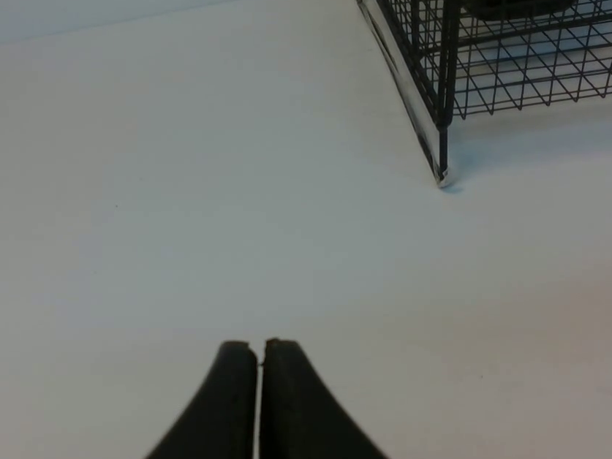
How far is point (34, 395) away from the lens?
0.993 feet

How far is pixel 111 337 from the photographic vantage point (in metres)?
0.325

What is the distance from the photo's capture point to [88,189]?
0.411 metres

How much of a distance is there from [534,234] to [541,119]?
100 millimetres

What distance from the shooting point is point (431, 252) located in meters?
0.347

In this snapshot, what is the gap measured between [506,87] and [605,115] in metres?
0.060

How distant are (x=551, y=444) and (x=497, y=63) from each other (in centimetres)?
24.5

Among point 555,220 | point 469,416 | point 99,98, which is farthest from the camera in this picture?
point 99,98

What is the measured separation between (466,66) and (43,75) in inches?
12.95

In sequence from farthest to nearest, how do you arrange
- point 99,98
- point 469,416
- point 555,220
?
1. point 99,98
2. point 555,220
3. point 469,416

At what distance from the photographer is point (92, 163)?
43.2 cm

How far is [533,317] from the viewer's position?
0.314 m

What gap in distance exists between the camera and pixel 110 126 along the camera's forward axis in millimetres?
460

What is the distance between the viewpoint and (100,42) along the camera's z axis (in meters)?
0.556

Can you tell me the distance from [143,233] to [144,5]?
27.8 centimetres

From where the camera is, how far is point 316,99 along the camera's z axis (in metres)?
0.459

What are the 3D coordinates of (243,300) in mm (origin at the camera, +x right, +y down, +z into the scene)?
(-32, 36, 335)

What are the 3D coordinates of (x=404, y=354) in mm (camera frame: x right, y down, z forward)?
(44, 56, 305)

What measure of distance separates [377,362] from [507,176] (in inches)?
5.74

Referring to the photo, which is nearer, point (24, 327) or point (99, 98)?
point (24, 327)

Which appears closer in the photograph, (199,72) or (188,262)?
(188,262)

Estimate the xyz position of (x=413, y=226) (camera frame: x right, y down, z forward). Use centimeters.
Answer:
(5.7, -0.2, 36.2)
